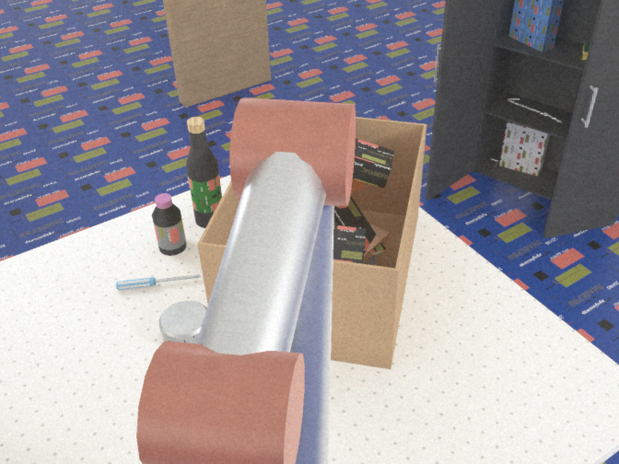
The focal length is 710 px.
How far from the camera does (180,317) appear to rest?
3.944ft

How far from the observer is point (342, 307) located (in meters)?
1.079

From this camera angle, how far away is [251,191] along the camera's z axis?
58.1cm

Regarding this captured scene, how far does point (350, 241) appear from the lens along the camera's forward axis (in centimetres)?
114.3

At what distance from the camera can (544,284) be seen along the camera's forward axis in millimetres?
2421

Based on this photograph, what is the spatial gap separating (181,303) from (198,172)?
0.858ft

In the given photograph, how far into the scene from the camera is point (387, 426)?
106.6 cm

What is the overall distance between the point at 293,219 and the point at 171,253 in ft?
2.779

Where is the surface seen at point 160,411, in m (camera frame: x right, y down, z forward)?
(-0.097, 0.118, 0.470)

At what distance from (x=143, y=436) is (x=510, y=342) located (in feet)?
2.766

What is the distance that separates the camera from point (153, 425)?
1.545ft

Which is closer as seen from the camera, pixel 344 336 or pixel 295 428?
pixel 295 428

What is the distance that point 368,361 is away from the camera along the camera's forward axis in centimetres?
114.7

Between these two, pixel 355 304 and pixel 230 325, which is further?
pixel 355 304

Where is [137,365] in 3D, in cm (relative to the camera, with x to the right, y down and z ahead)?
(-28.0, 21.7, 117.2)

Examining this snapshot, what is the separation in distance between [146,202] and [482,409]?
2008 millimetres

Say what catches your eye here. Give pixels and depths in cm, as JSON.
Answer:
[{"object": "bottle", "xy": [202, 174], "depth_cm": 134.6}, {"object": "can", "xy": [182, 321], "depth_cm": 119.4}, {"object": "screwdriver", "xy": [146, 282], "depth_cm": 129.8}]
